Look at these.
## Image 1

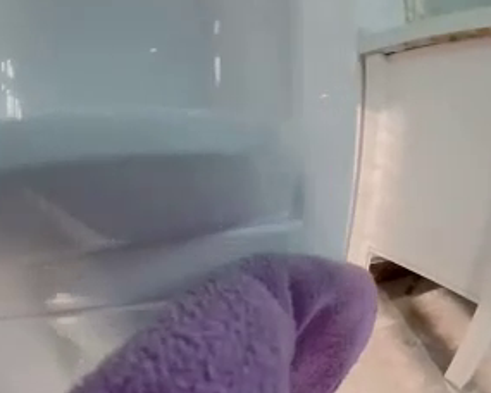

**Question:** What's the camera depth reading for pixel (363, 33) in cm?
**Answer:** 66.8

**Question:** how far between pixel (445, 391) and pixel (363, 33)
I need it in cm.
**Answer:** 90.4

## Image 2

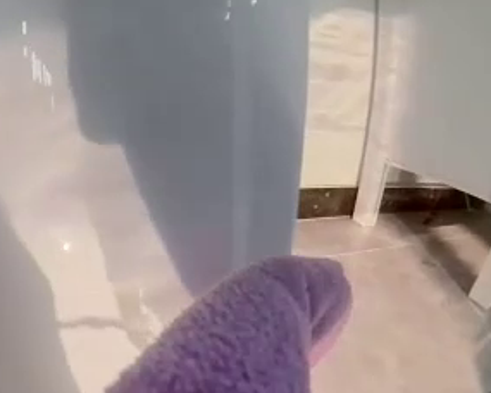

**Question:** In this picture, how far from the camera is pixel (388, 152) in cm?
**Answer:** 67.7

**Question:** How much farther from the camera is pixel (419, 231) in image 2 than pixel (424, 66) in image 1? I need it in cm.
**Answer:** 17.2

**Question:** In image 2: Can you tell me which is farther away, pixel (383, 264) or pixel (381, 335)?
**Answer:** pixel (383, 264)

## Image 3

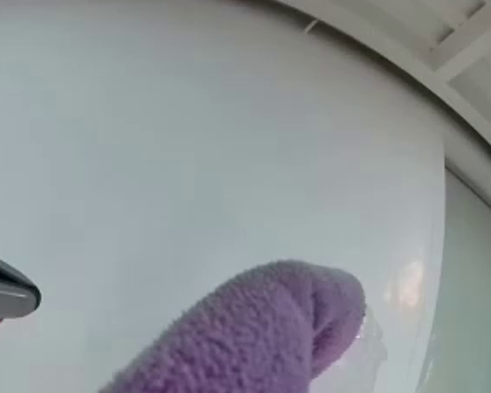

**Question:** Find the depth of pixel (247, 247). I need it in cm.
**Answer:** 85.7

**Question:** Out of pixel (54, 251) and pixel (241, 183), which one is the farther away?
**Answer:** pixel (241, 183)

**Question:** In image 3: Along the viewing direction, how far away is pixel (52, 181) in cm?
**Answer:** 74.9

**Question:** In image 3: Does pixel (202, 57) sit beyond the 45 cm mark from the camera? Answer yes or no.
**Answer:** Yes.

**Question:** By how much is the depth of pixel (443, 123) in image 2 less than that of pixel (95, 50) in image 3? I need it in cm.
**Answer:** 43.5

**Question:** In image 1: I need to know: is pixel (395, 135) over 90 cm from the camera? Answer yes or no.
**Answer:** No.

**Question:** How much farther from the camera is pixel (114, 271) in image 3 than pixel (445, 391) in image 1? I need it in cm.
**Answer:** 32.4

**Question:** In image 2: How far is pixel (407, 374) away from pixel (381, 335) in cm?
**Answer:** 7.7

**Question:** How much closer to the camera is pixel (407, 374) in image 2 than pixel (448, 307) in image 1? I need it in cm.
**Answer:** 45.1

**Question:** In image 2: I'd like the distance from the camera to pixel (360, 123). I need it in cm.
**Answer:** 72.9

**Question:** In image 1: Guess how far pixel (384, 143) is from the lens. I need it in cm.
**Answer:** 68.2

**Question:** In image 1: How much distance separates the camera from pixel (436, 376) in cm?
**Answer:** 43.7

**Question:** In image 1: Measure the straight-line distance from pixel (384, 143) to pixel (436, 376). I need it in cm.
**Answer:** 59.4

